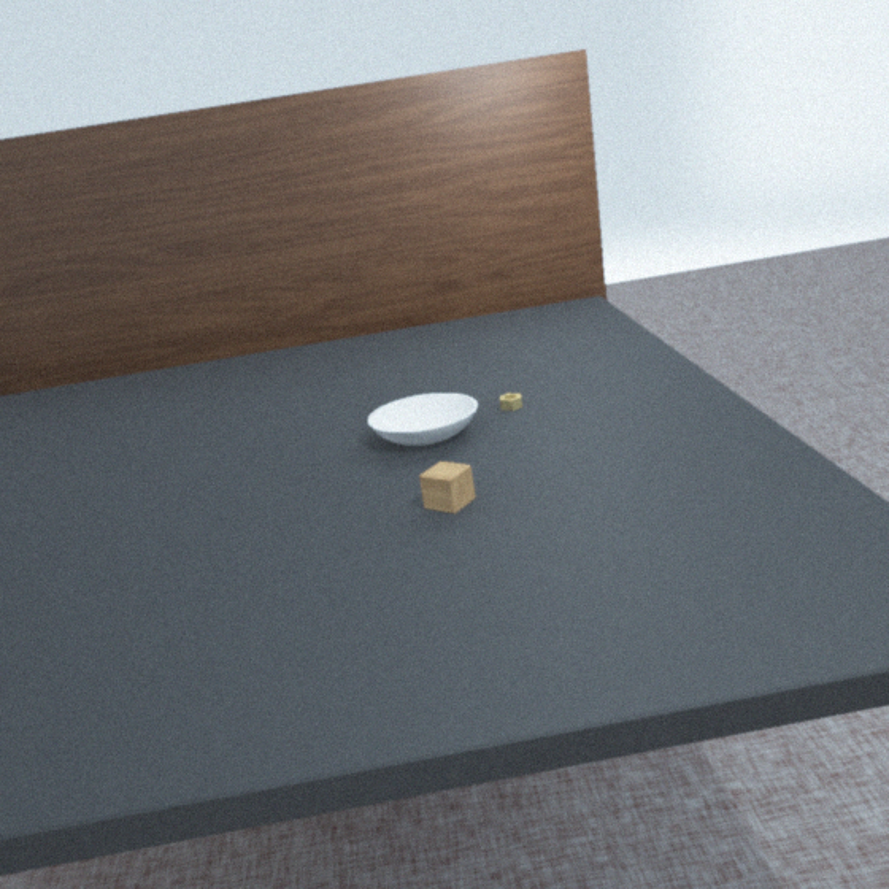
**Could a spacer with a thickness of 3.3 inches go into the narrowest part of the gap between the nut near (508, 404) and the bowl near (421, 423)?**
no

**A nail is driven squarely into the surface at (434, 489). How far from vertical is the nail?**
around 90°

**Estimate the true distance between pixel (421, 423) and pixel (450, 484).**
around 10.4 inches

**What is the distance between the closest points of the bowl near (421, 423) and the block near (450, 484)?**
around 4.4 inches

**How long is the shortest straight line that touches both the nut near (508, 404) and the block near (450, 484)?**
around 9.4 inches

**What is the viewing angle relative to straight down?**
around 69°

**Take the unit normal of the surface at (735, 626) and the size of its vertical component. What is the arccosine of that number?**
around 0°

